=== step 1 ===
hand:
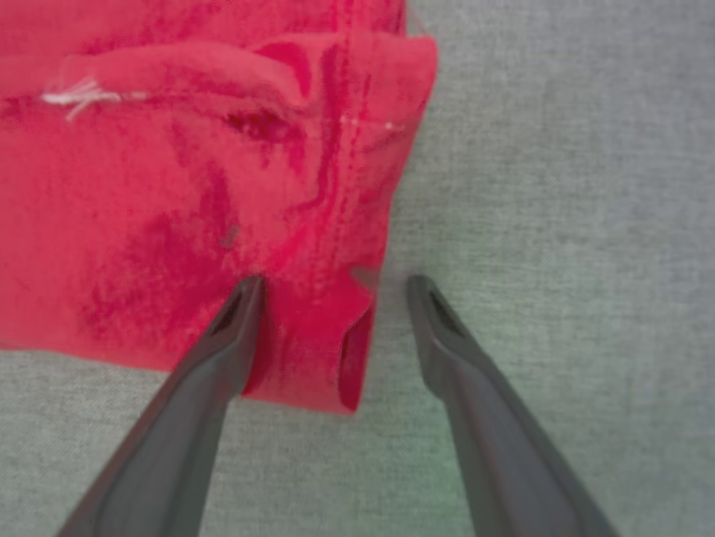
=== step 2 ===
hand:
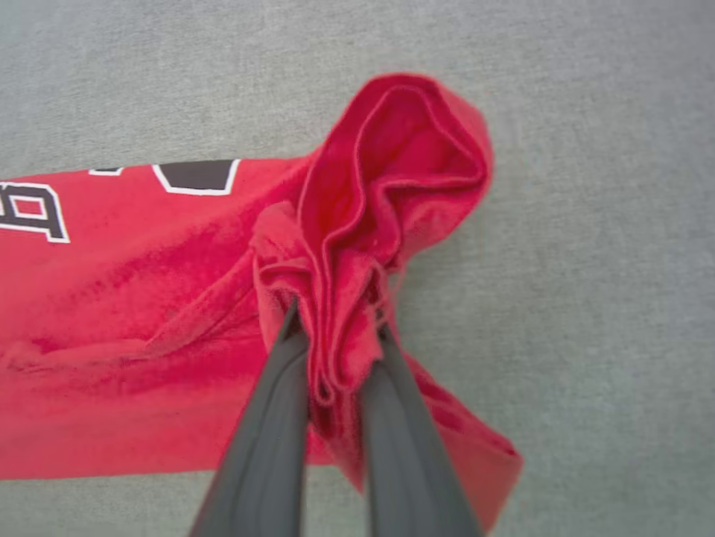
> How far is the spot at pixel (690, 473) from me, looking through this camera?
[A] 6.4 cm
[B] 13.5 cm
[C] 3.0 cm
[B]
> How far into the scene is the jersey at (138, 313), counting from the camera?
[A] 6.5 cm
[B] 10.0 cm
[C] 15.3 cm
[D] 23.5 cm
[C]
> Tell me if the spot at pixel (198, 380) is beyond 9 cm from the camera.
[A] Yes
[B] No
[A]
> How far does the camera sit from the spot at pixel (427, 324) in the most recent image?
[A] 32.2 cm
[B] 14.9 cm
[B]
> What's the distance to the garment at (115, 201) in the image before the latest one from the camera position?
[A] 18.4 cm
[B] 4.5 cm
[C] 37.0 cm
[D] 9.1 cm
[D]
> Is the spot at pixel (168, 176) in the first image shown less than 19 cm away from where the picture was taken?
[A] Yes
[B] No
[A]
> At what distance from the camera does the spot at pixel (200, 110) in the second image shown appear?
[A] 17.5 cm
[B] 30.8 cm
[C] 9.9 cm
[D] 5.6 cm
[A]
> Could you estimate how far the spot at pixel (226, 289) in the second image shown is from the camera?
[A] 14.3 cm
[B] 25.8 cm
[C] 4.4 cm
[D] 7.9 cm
[A]
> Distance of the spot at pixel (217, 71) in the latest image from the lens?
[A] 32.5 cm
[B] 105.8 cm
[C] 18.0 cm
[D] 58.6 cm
[C]
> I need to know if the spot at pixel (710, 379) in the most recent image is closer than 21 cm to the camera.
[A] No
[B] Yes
[B]
